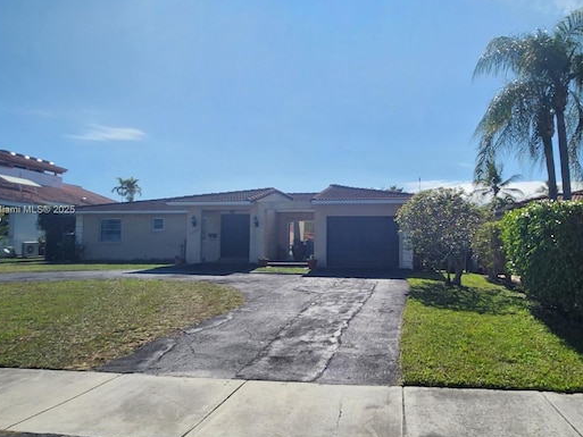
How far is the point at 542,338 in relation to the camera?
7050 mm

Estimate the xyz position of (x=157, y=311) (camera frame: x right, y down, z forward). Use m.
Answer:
(-2.80, 1.94, 9.51)

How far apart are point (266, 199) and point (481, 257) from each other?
1069cm

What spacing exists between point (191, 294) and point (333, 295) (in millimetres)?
3628

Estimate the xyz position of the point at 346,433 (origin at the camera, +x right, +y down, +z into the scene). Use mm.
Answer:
(494, 1945, 4142)

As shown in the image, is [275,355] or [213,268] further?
[213,268]

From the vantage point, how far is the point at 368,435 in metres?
4.09

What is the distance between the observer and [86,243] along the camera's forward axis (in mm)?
25259

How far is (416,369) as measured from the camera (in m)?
5.67

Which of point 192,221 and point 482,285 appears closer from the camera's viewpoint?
point 482,285

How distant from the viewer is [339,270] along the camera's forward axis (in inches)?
707

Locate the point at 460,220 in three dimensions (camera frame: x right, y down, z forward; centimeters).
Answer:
(486, 7, 1300)

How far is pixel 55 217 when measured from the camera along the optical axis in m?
25.4

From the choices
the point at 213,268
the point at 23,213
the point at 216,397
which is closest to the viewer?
the point at 216,397

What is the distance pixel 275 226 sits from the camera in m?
22.7

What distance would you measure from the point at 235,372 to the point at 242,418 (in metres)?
1.37

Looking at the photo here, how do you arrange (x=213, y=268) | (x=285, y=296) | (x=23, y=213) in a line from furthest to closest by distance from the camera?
(x=23, y=213) > (x=213, y=268) > (x=285, y=296)

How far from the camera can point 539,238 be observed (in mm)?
8319

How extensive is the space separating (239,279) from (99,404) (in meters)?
9.97

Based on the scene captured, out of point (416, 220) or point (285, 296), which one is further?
point (416, 220)

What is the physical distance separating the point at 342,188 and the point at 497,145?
8.21 metres

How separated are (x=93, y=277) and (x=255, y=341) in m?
10.7

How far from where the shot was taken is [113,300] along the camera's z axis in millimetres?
10802
